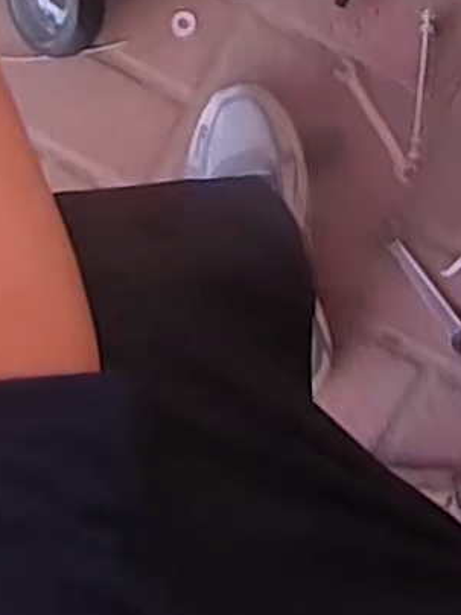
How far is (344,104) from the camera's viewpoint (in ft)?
2.76

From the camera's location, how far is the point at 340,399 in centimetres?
87.1

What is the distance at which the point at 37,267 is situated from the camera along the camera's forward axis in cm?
34.3

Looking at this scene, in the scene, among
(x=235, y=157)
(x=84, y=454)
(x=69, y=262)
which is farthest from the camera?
(x=235, y=157)

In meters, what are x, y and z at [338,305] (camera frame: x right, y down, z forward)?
(0.100, -0.002, 0.878)

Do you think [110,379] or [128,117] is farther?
[128,117]

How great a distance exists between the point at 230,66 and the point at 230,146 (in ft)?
0.31

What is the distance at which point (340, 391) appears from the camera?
0.87m

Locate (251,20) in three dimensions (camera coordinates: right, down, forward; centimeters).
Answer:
(1.9, -25.7, 84.4)

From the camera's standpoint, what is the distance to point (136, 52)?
0.86 meters

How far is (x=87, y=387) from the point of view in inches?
12.89

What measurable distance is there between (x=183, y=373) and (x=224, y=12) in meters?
0.53

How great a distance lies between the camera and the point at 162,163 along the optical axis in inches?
34.49

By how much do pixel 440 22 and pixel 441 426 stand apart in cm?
36.6

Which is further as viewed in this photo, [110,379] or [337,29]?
[337,29]

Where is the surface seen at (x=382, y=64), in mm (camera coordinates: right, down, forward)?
(134, -215, 828)

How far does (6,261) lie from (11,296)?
0.01 m

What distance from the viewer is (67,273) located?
35.4 centimetres

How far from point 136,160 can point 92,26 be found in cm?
12.8

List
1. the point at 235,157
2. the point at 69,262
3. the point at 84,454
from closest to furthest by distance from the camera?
the point at 84,454 < the point at 69,262 < the point at 235,157

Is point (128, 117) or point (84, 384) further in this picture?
point (128, 117)

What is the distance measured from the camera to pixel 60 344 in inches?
13.36

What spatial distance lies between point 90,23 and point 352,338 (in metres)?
0.36
